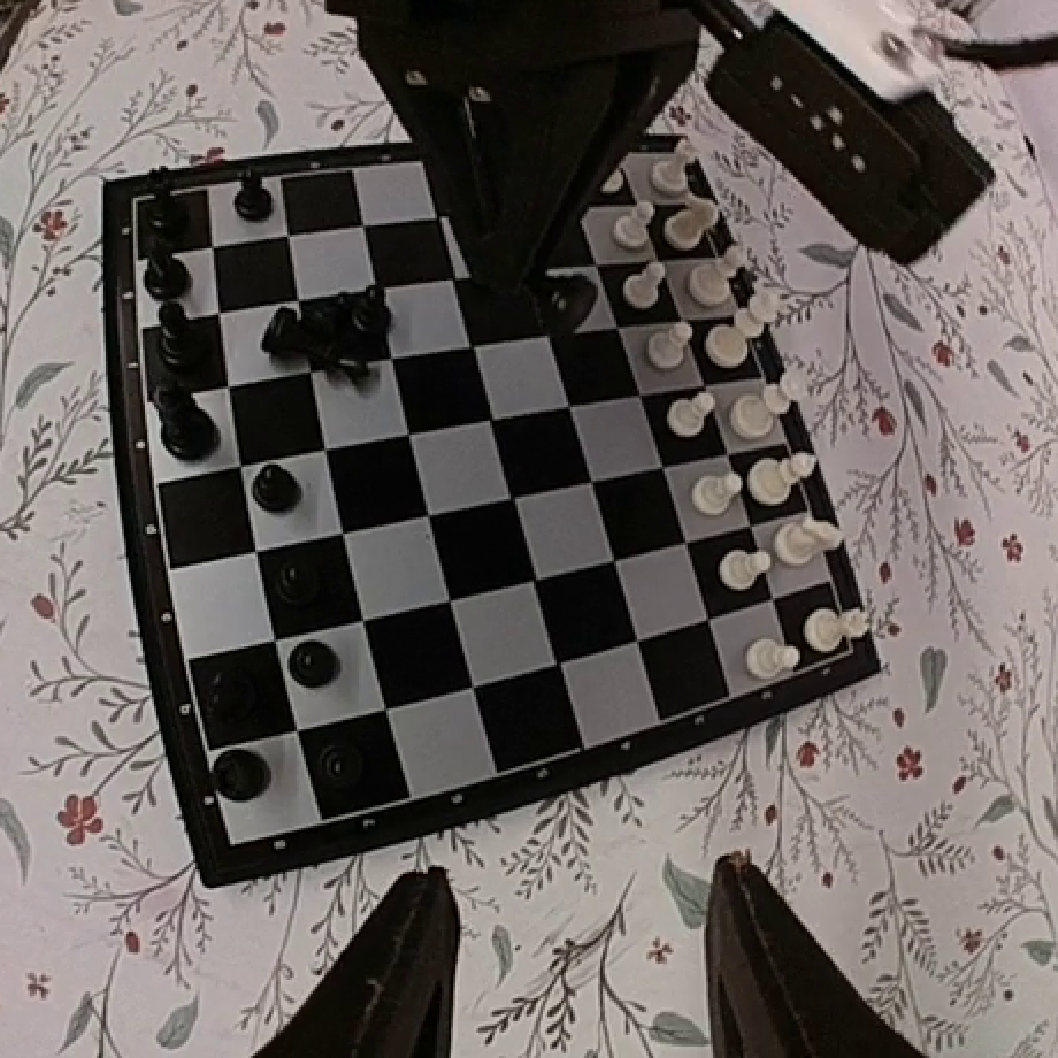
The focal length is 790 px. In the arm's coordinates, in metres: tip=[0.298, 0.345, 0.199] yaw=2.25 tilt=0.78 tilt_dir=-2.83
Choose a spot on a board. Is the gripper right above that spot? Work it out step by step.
Board: at (534, 631)
Going straight down, the gripper lands at: (407, 792)
Offset right in the image ~ 0.046 m
Offset up in the image ~ 0.058 m
Image right, in the arm's axes = (cos(yaw), sin(yaw)) = (cos(2.25), sin(2.25)) = (-0.628, 0.778)
Image up, in the arm's axes = (-sin(yaw), cos(yaw)) = (-0.778, -0.628)
Move = offset right * image right + offset up * image up = 0.046 * (-0.628, 0.778) + 0.058 * (-0.778, -0.628) = (-0.074, -0.001) m
New position = tip + move = (0.298, 0.345) + (-0.074, -0.001) = (0.224, 0.344) m
Length of the move = sqrt((-0.074)**2 + (-0.001)**2) = 0.074 m
Lined up (within 0.02 m)? 0.074 >= 0.02, so no
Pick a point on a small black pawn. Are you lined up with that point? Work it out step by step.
Small black pawn: at (254, 201)
Going straight down, the gripper lands at: (407, 792)
Offset right in the image ~ -0.073 m
Offset up in the image ~ 0.225 m
Image right, in the arm's axes = (cos(yaw), sin(yaw)) = (cos(2.25), sin(2.25)) = (-0.628, 0.778)
Image up, in the arm's axes = (-sin(yaw), cos(yaw)) = (-0.778, -0.628)
Move = offset right * image right + offset up * image up = -0.073 * (-0.628, 0.778) + 0.225 * (-0.778, -0.628) = (-0.129, -0.198) m
New position = tip + move = (0.298, 0.345) + (-0.129, -0.198) = (0.169, 0.147) m
Length of the move = sqrt((-0.129)**2 + (-0.198)**2) = 0.236 m
Lined up (within 0.02 m)? 0.236 >= 0.02, so no
